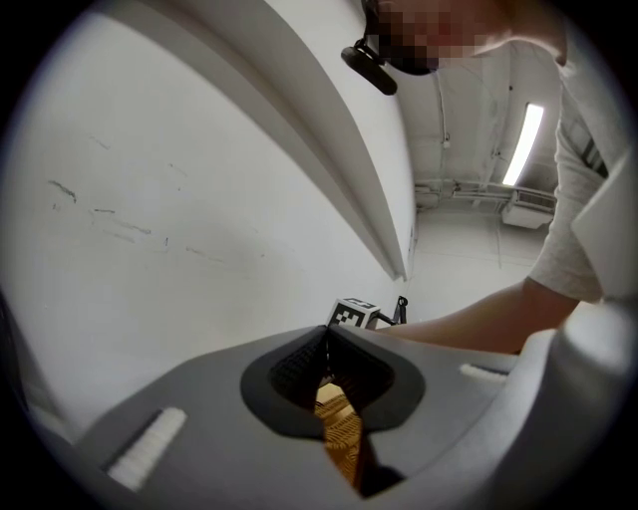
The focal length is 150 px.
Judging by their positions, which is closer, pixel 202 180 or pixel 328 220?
pixel 202 180

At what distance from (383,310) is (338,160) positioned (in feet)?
5.743

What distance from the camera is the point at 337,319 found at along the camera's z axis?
23.2cm

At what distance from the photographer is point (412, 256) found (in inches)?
100.64

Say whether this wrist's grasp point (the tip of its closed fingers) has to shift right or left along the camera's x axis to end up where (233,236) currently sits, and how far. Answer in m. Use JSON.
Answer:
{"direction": "left", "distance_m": 0.207}

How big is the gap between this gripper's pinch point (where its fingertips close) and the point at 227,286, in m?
0.297

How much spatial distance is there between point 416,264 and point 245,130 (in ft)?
10.255

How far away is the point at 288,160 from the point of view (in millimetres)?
404

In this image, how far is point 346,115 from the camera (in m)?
0.350

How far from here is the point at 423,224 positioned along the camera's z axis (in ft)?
9.045

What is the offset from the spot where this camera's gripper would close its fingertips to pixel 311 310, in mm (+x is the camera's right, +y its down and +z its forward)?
(-50, 169, 457)

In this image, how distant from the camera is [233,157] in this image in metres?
0.277

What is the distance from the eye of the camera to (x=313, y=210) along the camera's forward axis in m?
0.520

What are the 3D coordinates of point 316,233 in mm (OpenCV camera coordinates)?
(-21, -75, 546)

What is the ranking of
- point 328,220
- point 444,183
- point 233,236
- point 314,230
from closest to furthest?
point 233,236
point 314,230
point 328,220
point 444,183

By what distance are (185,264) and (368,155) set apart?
624 millimetres

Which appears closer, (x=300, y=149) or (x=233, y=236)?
(x=233, y=236)

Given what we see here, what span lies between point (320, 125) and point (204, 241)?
0.491m

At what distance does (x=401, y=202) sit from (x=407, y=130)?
130.8 cm

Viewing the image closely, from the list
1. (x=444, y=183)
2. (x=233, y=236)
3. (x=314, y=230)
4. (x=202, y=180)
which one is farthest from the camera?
(x=444, y=183)

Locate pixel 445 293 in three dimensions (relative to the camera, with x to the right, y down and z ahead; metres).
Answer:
(2.212, 0.715, 2.222)

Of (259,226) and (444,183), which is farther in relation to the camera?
(444,183)

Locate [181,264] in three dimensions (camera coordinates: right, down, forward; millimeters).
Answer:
(-266, 20, 224)

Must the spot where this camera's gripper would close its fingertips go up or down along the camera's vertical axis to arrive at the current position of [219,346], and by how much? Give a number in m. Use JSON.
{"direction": "down", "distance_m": 0.169}

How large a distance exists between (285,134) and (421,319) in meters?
3.109

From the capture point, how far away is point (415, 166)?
1.951 metres

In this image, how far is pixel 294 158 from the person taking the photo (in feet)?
1.378
